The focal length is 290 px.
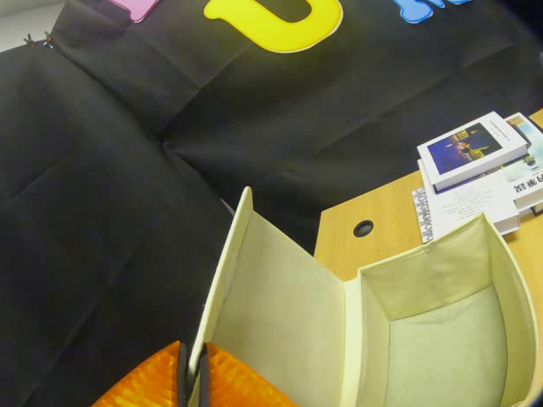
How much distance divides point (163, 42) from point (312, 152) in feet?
1.910

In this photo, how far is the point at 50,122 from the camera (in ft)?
1.887

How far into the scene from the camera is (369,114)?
0.712m

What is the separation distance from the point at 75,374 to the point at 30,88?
0.896 metres

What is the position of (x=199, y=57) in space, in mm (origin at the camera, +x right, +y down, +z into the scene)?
(-173, -487, 710)

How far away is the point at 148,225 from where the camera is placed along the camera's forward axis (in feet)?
2.286

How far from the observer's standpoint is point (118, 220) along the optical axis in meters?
0.633

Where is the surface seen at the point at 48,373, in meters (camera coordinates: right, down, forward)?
(-0.410, 0.382, 0.330)

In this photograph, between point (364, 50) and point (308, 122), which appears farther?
point (308, 122)

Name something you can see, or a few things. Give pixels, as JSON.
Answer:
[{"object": "storage box lid", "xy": [268, 317]}]

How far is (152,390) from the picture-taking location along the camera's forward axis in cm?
7.7

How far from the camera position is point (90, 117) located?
0.689m

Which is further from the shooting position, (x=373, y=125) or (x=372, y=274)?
(x=373, y=125)

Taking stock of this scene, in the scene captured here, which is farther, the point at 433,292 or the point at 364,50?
the point at 364,50

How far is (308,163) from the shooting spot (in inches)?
33.54

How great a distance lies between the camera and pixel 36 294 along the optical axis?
1.298 ft

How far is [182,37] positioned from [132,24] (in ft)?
0.634

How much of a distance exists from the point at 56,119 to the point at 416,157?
100.2 cm
